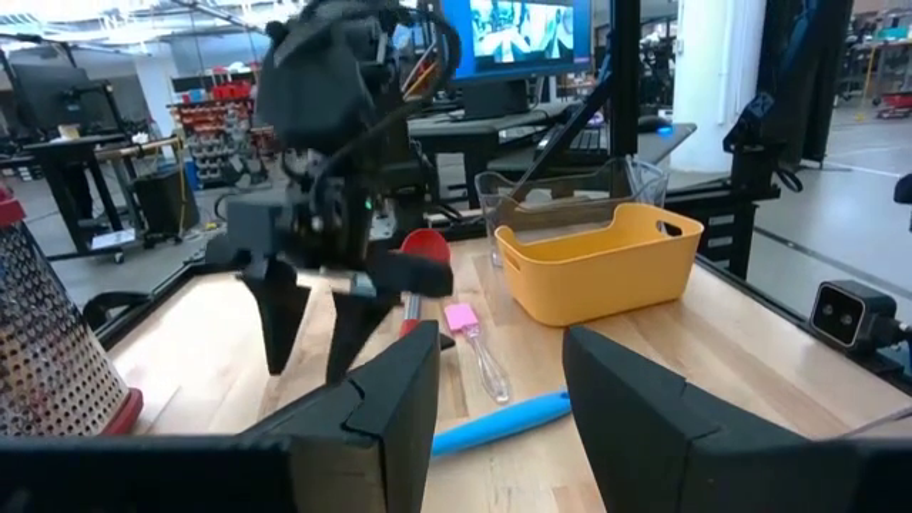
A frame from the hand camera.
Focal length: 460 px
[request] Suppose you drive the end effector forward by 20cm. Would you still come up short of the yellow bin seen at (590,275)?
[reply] Yes.
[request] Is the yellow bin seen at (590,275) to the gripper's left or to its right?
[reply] Pretty sure it's right.
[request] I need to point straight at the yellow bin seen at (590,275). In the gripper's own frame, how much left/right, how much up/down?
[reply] Move 12.0cm right and 11.7cm down.
